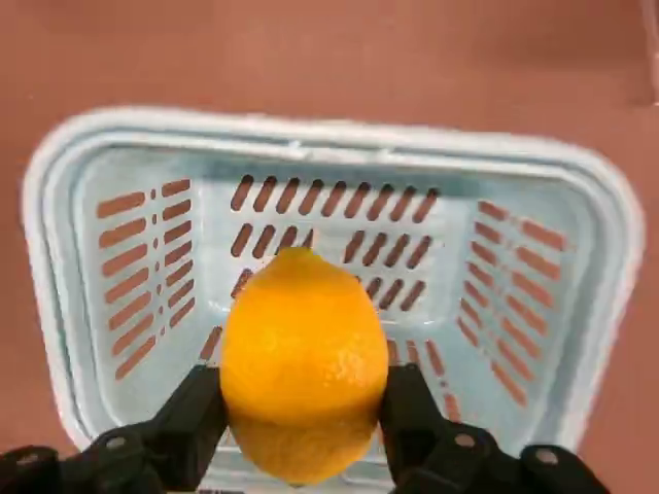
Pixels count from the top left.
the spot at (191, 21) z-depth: 33.5 centimeters
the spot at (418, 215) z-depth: 38.3 centimeters
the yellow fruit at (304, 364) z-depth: 11.0 centimeters
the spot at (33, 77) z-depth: 35.0 centimeters
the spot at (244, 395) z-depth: 11.4 centimeters
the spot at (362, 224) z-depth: 38.5 centimeters
